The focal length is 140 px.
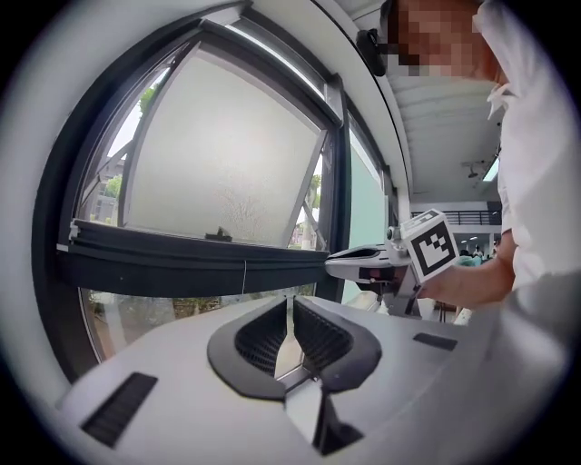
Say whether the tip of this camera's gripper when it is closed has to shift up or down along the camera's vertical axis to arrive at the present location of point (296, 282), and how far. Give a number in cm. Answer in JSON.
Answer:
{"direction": "down", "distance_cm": 13.1}

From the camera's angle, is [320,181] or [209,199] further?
[320,181]

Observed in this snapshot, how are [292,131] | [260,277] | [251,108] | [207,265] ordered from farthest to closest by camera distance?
[292,131] > [251,108] > [260,277] > [207,265]

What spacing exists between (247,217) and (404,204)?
3191 millimetres

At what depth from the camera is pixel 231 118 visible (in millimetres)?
450

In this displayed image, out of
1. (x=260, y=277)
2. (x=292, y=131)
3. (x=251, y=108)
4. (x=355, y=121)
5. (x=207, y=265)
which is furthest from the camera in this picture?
(x=355, y=121)

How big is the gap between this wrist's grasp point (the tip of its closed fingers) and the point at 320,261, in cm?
46.3

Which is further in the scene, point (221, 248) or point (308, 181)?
point (308, 181)

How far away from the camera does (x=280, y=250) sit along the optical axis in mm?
402

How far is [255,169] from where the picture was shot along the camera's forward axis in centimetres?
60.0

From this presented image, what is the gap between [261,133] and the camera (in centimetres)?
55.2

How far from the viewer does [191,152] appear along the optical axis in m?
0.41

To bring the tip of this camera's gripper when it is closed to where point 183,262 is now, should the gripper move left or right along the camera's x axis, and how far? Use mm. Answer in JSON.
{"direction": "left", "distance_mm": 222}

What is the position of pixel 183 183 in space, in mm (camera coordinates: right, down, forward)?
(-408, -181, 438)

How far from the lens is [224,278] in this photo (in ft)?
0.96

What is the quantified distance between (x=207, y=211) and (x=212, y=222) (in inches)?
2.09

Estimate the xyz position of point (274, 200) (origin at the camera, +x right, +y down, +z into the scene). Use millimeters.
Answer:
(-78, -162, 713)

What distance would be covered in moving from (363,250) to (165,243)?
1.229 feet

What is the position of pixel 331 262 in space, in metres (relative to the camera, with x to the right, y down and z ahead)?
(0.067, 0.050, 0.209)

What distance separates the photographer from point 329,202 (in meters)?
0.66

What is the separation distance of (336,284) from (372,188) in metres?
1.27

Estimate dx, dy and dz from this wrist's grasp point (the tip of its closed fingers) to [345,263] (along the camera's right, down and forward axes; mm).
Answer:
(76, -4, 84)

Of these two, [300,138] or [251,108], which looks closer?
[251,108]

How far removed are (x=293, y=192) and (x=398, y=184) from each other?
2.85 metres

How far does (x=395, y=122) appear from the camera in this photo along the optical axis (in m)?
1.14

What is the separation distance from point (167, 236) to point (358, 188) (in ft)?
4.03

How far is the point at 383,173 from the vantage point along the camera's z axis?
1.92m
